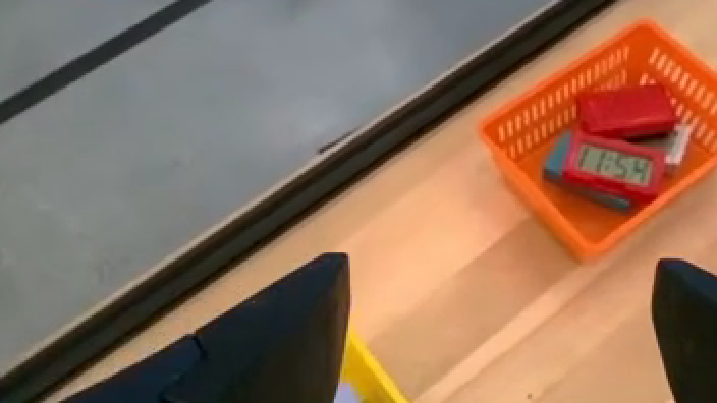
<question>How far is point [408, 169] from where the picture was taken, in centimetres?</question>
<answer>47.4 cm</answer>
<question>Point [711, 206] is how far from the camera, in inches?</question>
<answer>16.5 in</answer>
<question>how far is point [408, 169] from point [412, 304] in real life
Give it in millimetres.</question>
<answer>101 mm</answer>
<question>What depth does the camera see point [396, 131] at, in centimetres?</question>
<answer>48.1 cm</answer>
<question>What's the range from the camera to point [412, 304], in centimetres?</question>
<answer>42.6 cm</answer>
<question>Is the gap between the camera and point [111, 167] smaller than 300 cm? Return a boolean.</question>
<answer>True</answer>
